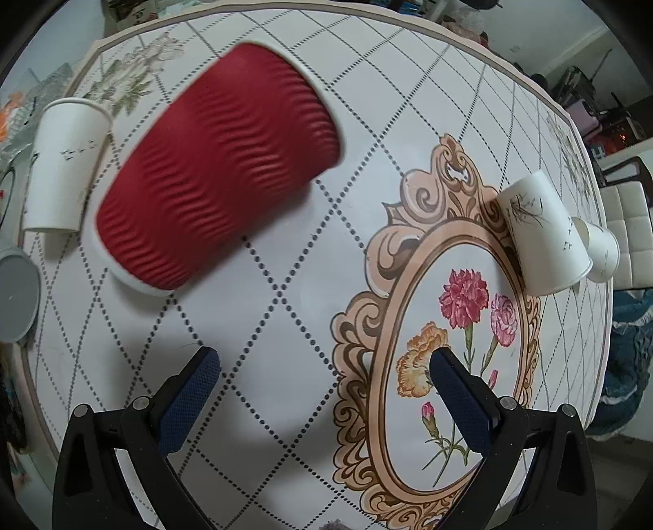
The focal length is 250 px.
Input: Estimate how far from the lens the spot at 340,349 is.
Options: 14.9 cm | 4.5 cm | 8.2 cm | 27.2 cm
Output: 14.9 cm
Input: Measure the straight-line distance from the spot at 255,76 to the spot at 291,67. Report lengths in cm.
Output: 1.3 cm.
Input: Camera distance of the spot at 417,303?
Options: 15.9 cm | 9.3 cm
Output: 15.9 cm
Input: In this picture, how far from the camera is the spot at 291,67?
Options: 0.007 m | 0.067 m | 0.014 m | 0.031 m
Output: 0.067 m
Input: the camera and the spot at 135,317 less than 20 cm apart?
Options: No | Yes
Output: Yes
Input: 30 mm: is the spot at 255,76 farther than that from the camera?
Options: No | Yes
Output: Yes
